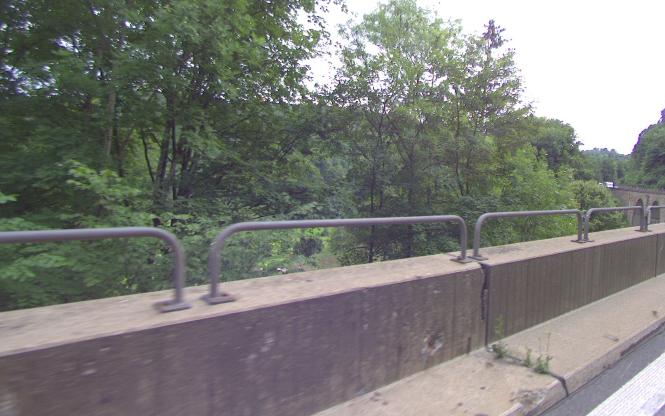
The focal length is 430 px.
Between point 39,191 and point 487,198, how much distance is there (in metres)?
13.6

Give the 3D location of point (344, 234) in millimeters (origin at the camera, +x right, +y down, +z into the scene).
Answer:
(645, 1268, 21640)

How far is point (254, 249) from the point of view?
28.6ft

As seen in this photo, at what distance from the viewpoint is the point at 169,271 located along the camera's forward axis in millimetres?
9770

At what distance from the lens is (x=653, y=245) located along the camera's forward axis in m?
6.52

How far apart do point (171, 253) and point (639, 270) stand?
7.41 metres

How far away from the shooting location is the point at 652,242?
661cm

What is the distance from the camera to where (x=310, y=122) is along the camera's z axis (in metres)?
14.3

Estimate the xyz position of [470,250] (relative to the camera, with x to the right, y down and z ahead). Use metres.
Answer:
(5.83, 1.71, 18.12)

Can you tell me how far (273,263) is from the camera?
10.1 meters

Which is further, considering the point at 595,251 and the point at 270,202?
the point at 270,202

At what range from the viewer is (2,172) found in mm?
10819

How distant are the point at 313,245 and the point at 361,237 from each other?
92.9 inches

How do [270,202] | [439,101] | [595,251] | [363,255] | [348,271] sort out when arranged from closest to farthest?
[595,251] → [270,202] → [439,101] → [348,271] → [363,255]

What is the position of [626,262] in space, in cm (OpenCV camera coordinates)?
(405, 73, 582)

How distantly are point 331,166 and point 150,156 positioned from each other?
24617mm

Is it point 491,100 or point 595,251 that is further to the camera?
point 491,100

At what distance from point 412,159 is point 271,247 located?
37.7ft

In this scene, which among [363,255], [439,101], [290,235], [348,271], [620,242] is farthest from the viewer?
[363,255]

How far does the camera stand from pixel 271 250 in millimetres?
10434

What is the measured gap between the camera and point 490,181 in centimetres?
1801

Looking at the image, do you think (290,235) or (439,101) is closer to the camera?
(290,235)

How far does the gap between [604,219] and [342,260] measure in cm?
6877
